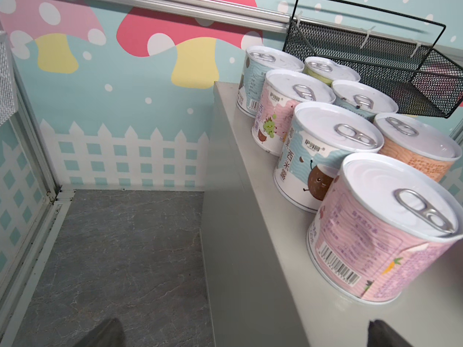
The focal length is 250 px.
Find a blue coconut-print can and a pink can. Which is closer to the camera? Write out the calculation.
Blue coconut-print can: at (328, 132), depth ≈ 19.1 cm
Pink can: at (390, 220), depth ≈ 12.5 cm
Depths: 12.5 < 19.1
Answer: pink can
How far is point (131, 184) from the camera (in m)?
0.709
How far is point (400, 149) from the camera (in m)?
0.204
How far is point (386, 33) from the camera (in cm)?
57.7
